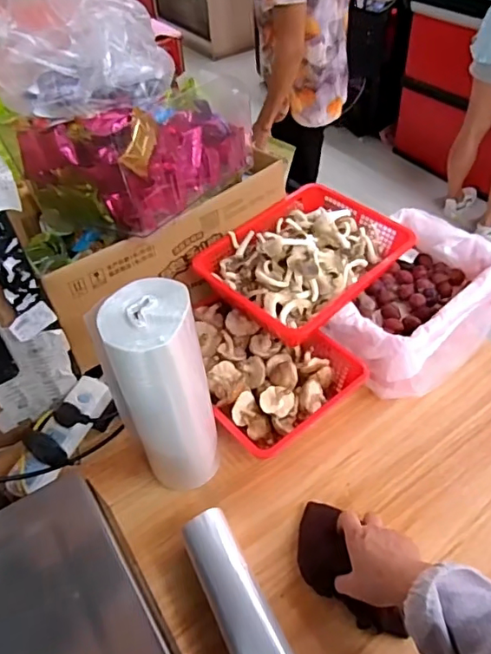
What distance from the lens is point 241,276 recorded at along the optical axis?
0.80 metres

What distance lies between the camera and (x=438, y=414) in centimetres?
78.4

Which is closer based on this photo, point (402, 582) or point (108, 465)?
point (402, 582)

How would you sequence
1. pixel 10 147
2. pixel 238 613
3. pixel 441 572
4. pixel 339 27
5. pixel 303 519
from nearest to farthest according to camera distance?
pixel 441 572 → pixel 238 613 → pixel 303 519 → pixel 10 147 → pixel 339 27

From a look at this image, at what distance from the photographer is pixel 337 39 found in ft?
4.99

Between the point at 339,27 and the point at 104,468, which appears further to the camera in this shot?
the point at 339,27

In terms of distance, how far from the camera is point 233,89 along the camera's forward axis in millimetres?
806

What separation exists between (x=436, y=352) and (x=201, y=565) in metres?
0.47

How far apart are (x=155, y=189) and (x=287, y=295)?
0.24m

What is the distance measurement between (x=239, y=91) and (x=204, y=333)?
377 mm

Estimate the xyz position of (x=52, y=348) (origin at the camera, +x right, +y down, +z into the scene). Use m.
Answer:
(-0.274, 0.030, 0.744)

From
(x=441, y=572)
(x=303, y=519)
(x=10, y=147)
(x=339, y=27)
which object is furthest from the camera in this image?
(x=339, y=27)

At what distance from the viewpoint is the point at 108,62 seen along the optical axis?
0.63m

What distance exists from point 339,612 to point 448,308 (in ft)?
1.51

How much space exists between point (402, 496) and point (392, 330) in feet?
0.92

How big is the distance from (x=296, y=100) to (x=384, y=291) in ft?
2.92

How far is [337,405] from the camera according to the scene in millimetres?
799

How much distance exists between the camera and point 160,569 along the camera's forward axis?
65.8 cm

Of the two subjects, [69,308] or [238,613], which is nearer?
[238,613]

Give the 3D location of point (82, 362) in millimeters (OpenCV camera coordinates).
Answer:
(-249, 55, 803)

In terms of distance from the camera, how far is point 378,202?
2.77 metres

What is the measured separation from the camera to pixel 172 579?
2.139 feet

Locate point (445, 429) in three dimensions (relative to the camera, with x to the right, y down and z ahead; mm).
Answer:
(292, 150, 767)
